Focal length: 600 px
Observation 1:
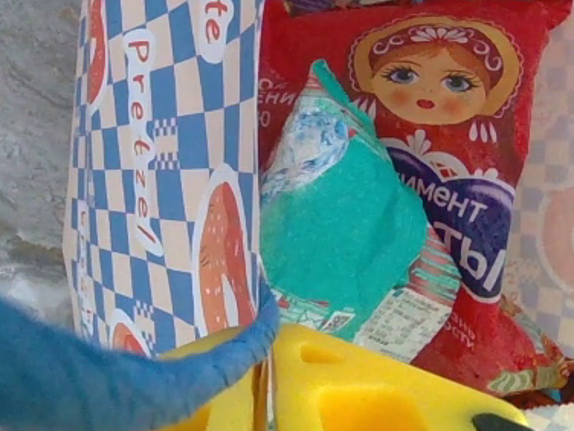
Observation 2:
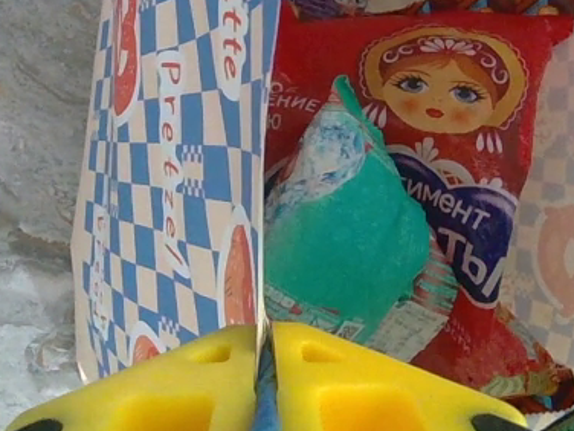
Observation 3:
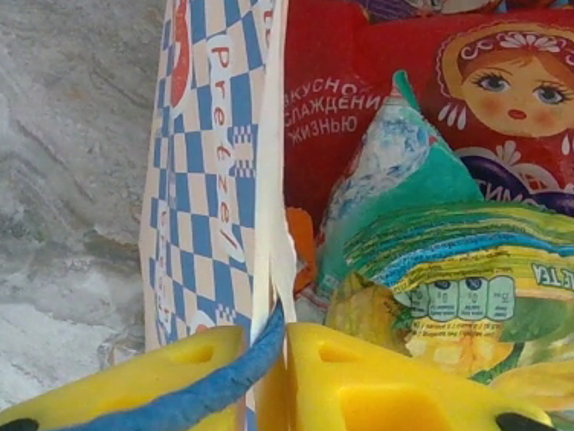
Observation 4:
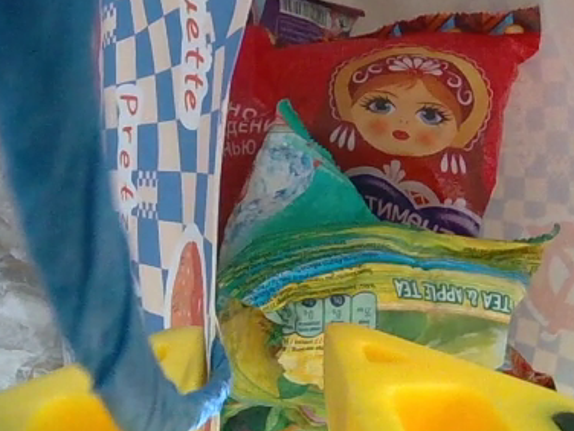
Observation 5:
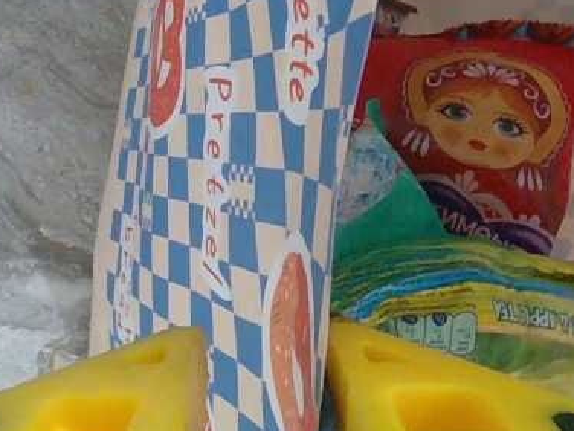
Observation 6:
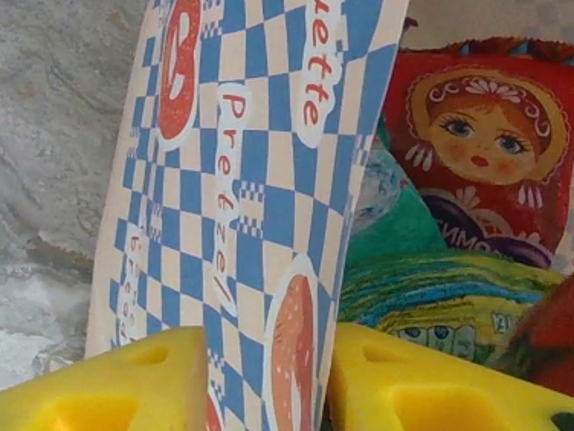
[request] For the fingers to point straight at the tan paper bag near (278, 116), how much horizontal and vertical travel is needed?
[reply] 3 mm to the right and 29 mm up
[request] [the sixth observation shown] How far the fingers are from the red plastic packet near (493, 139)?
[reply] Around 187 mm
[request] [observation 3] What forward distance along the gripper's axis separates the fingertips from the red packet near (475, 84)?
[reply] Around 160 mm
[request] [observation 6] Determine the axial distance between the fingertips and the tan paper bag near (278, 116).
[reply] Around 26 mm
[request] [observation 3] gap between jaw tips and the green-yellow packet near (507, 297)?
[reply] Around 98 mm
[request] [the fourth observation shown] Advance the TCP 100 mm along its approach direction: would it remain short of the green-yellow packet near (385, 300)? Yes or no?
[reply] No
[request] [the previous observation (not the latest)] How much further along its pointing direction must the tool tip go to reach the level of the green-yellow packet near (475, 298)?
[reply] Around 66 mm
